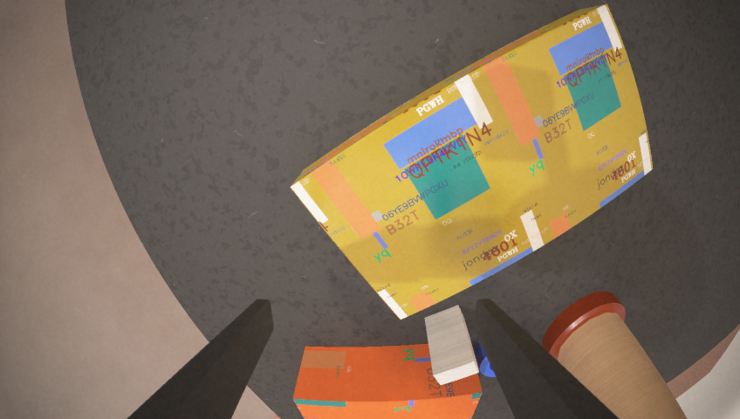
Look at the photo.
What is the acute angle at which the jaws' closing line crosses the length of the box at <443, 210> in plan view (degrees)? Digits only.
33

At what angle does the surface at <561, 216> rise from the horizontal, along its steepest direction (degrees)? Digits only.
0

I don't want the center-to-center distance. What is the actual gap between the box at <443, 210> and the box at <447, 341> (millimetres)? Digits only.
35

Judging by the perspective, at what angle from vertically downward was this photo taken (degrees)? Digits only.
25

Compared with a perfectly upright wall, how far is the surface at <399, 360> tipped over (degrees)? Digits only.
0

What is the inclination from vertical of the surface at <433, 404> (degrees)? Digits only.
90

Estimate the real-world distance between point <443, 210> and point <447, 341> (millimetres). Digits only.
99

